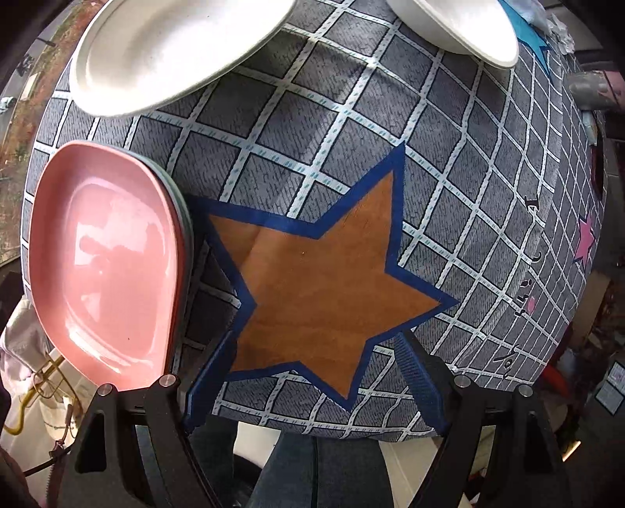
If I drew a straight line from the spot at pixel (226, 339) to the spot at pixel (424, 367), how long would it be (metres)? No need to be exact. 0.09 m
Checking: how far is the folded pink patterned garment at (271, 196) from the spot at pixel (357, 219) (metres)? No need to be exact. not visible
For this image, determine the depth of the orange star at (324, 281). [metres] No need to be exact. 0.14 m
